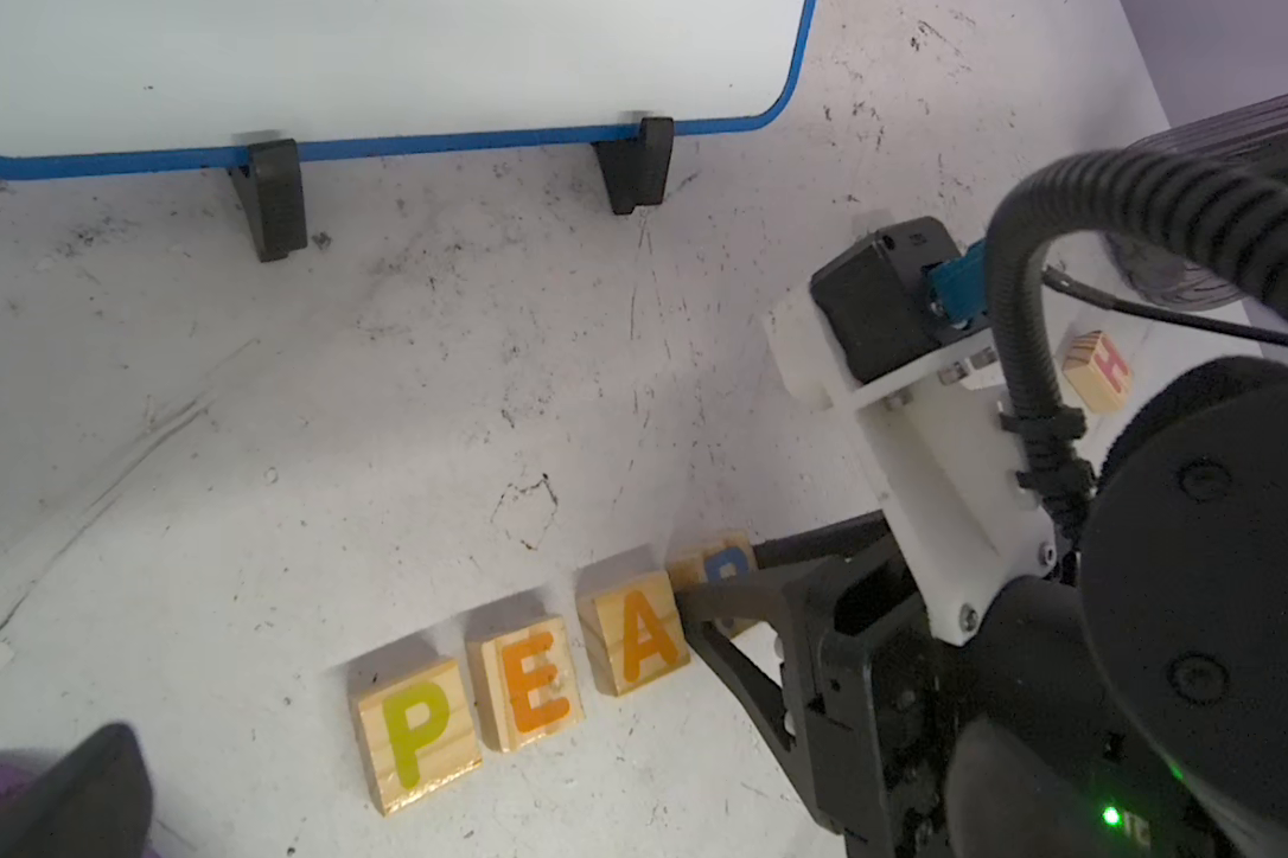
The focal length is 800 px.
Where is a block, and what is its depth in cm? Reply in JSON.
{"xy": [416, 722], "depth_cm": 22.4}
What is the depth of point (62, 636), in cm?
20.5
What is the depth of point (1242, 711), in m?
0.10
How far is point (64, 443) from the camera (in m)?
0.22
